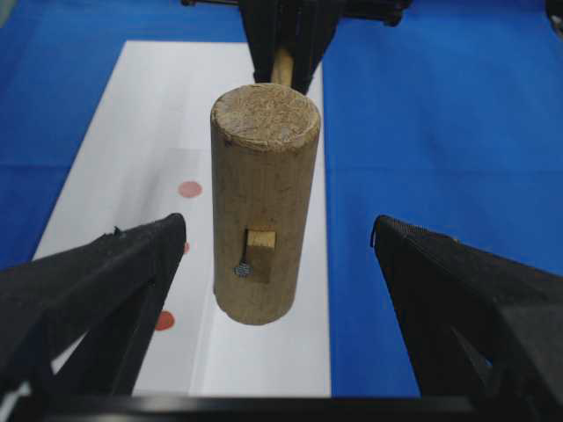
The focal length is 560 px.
Comparing the point at (235, 381) with the point at (339, 28), the object at greater depth is the point at (339, 28).
The camera is separated from the point at (432, 236) by 0.137 m.
From the camera's viewpoint, the farther of the point at (348, 279) and the point at (351, 75) is the point at (351, 75).
By my estimate, the point at (110, 109) is 0.502 m from the camera.
The vector from the point at (235, 381) to the point at (339, 28) has a length of 0.424 m.
